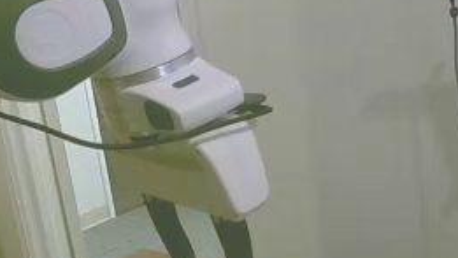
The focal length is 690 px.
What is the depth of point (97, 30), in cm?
47.8
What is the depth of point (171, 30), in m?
0.535
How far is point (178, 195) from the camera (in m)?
0.588
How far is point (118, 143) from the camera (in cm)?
63.6
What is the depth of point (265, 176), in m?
0.535
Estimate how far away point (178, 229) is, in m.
0.661
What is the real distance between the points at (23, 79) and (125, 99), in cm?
9.1
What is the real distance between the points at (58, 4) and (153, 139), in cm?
14.1
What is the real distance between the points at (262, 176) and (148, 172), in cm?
12.6
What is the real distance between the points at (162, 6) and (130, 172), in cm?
17.6
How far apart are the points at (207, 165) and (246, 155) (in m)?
0.031
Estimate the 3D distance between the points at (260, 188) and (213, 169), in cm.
4.3
